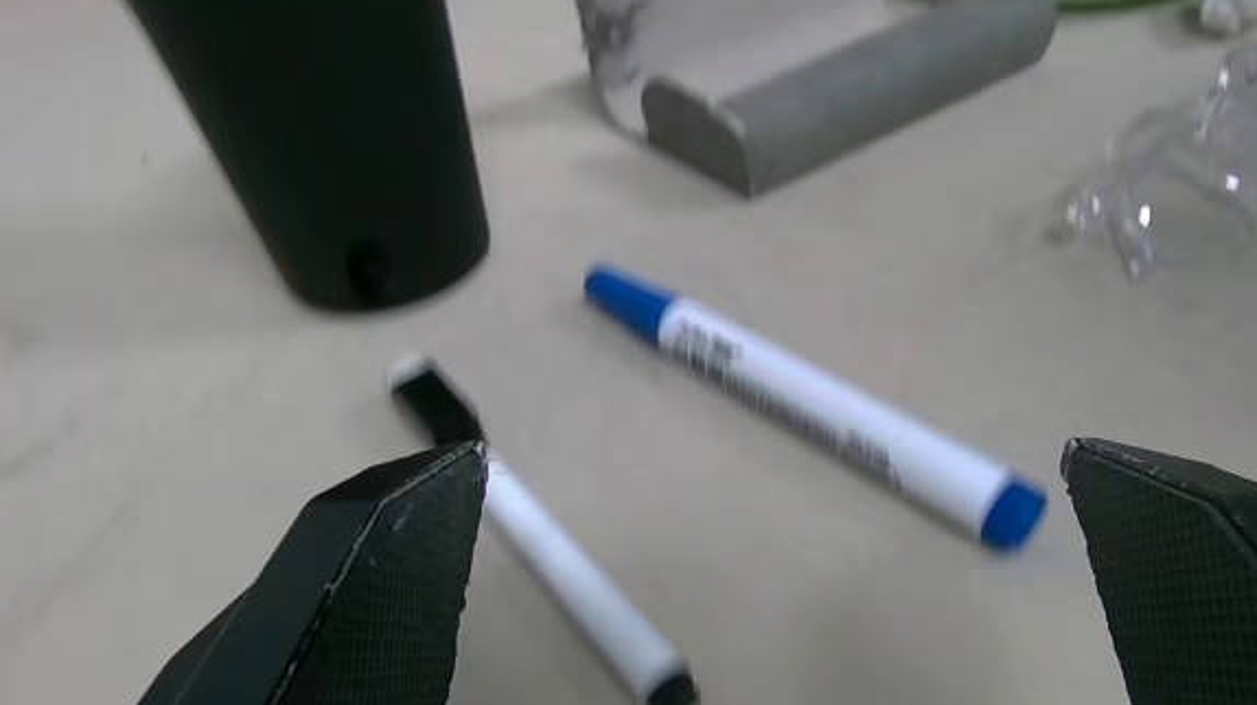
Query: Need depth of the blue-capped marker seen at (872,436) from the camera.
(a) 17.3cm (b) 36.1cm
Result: a
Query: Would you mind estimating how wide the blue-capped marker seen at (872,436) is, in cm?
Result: 1.4cm
